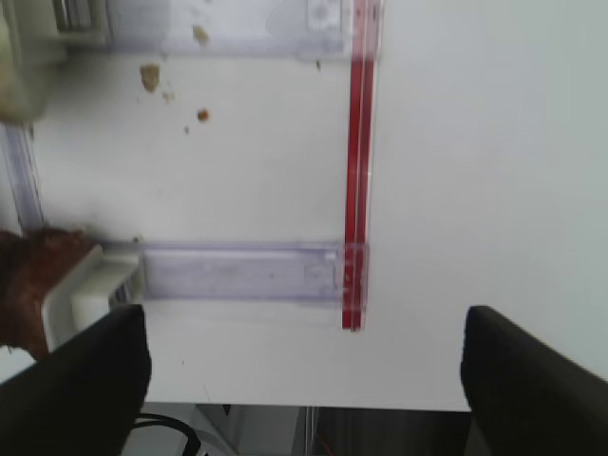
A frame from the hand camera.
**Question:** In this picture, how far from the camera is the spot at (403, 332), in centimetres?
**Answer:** 25.4cm

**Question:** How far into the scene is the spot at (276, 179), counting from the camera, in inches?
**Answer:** 8.9in

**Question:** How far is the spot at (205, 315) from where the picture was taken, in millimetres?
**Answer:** 255mm

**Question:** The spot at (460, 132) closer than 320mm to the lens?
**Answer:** Yes

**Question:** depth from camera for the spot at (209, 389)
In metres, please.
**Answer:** 0.272m

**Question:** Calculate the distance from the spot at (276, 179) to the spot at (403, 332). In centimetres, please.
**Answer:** 11.0cm

